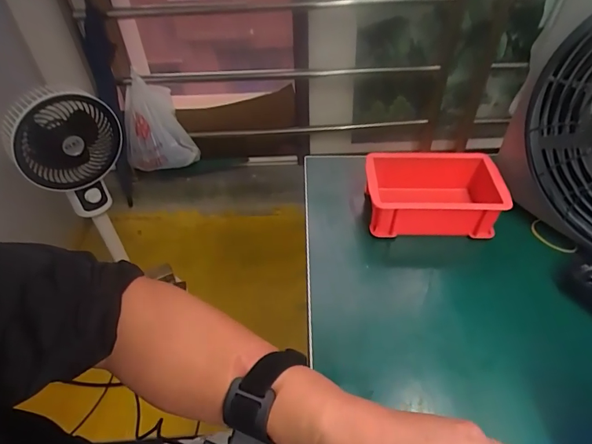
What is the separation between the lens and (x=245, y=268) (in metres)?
1.710

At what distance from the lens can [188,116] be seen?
1.512 meters

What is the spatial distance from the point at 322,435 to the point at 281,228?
1.405m

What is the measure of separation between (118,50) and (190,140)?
1.276 feet

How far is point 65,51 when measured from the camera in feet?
4.291

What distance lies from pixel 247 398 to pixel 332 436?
6.4cm

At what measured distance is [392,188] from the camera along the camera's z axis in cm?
53.1

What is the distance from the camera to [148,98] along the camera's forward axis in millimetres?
1425

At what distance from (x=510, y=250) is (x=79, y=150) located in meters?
0.884

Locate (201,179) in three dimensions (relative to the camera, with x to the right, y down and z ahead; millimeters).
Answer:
(-385, -171, 1662)

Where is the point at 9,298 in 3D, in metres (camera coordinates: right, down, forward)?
(-0.180, 0.048, 0.258)

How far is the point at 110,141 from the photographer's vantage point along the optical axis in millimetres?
993

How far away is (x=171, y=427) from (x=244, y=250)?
3.682 feet

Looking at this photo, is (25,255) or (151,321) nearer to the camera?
(25,255)

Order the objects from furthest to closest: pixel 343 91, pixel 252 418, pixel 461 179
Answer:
pixel 343 91
pixel 461 179
pixel 252 418

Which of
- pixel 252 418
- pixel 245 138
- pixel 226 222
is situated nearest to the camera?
pixel 252 418

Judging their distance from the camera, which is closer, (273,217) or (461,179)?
(461,179)

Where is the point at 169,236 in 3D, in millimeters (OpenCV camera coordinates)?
(-547, 64, 1768)

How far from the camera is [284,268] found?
1645mm

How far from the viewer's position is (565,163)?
0.413 meters

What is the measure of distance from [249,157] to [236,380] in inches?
57.56

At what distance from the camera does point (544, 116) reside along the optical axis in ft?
1.378

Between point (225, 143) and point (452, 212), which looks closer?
point (452, 212)
